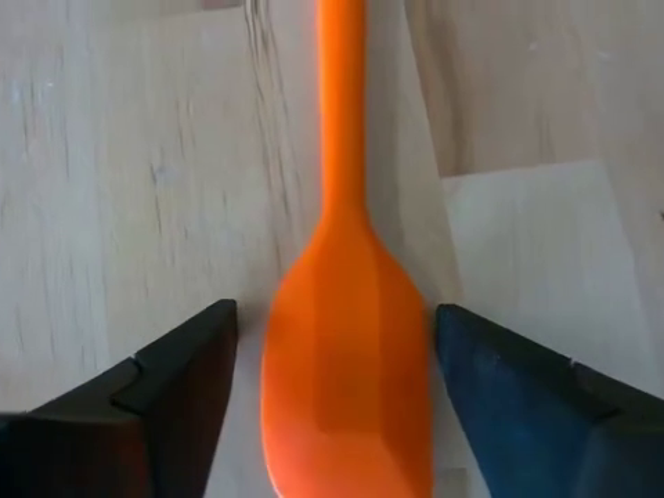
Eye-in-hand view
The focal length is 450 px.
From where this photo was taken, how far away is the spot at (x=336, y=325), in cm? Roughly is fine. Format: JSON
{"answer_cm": 10}

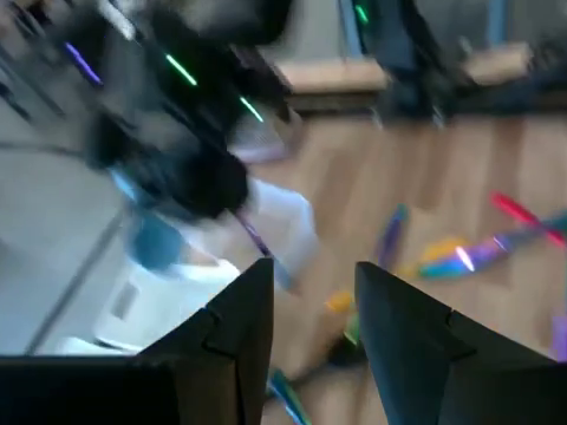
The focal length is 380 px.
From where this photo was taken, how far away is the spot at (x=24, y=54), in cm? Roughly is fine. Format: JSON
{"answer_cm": 288}

